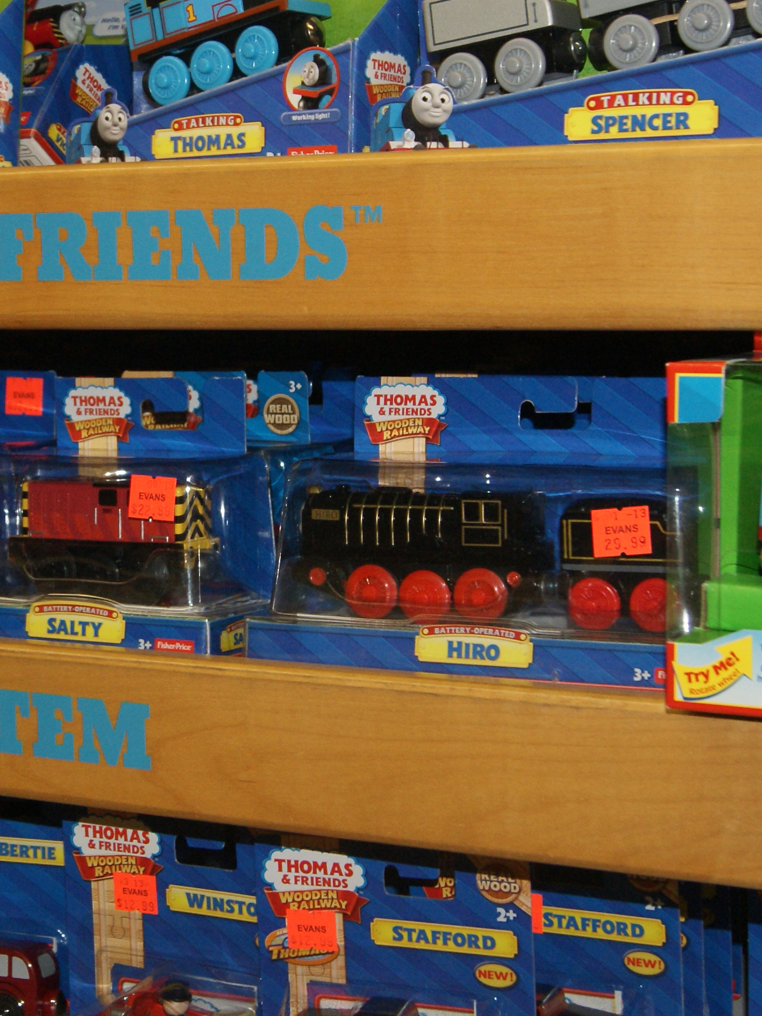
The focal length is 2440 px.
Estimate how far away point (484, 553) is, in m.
0.80
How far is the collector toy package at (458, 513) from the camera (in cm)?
82.3
